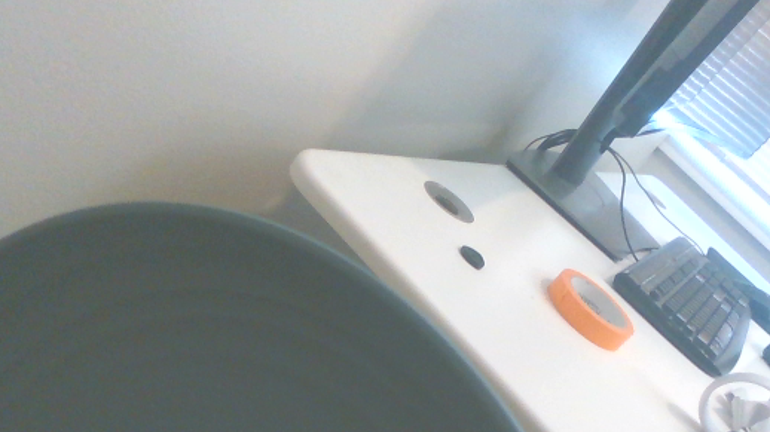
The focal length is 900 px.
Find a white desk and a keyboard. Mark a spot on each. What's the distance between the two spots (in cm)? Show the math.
White desk: at (578, 358), depth ~ 90.3 cm
Keyboard: at (693, 300), depth ~ 127.1 cm
Offset across the image ~ 23.5 cm
Depth offset = 127.1 - 90.3 = 36.8 cm
Distance = sqrt(offset across the image**2 + depth offset**2) = sqrt(23.5**2 + 36.8**2) = 43.7 cm
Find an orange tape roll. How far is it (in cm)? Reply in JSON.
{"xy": [593, 306], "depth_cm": 102.3}
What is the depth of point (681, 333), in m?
1.134
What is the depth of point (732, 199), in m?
2.090
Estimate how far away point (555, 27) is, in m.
1.282
